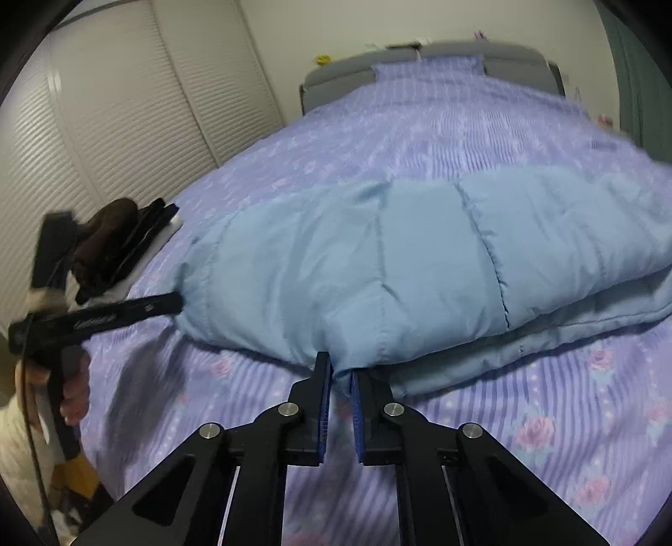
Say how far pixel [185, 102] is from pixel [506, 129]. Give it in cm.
The distance is about 190.7 cm.
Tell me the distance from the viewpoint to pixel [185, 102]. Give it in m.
The depth is 1.210 m.
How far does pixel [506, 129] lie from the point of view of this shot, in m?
0.379 m.
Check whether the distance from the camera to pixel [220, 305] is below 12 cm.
No
